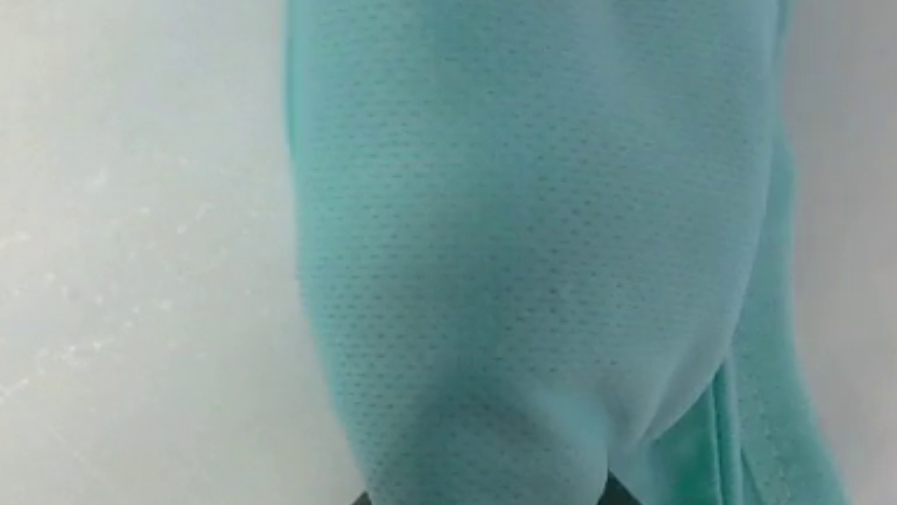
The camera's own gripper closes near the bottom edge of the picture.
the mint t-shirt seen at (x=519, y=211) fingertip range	2.1 in.
